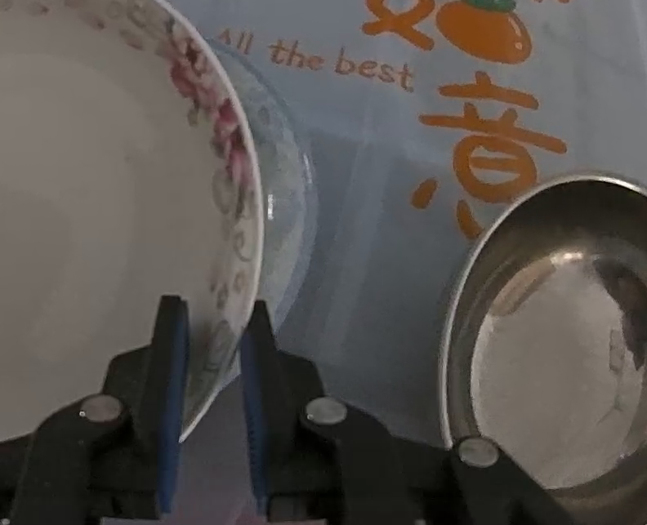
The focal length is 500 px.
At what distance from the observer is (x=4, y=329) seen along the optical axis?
13.5 centimetres

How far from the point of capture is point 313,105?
22.5 cm

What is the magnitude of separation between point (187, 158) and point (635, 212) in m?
0.161

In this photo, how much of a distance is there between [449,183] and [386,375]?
0.289ft

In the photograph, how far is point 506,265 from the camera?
16.5 cm

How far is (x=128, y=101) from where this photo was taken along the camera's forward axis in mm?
137

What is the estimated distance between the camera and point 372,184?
0.217m

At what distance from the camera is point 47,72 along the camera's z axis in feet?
0.446

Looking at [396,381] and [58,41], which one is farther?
[396,381]

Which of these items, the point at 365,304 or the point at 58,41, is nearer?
the point at 58,41

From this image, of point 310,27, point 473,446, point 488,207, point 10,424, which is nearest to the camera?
point 473,446

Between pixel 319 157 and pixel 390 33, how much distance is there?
84 mm

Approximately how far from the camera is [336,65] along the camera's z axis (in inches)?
9.16

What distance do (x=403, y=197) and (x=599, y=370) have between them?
0.113m

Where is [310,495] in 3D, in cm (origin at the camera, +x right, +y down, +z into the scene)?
(0.0, 3.6, 7.2)

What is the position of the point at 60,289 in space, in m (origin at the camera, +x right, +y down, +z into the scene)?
(-0.079, 0.010, 0.137)

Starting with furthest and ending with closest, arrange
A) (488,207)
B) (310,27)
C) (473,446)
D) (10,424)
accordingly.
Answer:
(310,27) → (488,207) → (10,424) → (473,446)

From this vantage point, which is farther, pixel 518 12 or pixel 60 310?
pixel 518 12

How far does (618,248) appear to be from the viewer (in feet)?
0.549

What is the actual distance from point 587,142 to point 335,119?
13.7cm

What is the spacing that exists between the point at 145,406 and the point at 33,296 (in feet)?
0.273

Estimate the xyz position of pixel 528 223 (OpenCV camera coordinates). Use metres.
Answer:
(0.071, -0.011, 0.162)

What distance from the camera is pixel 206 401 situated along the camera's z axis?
0.387 ft
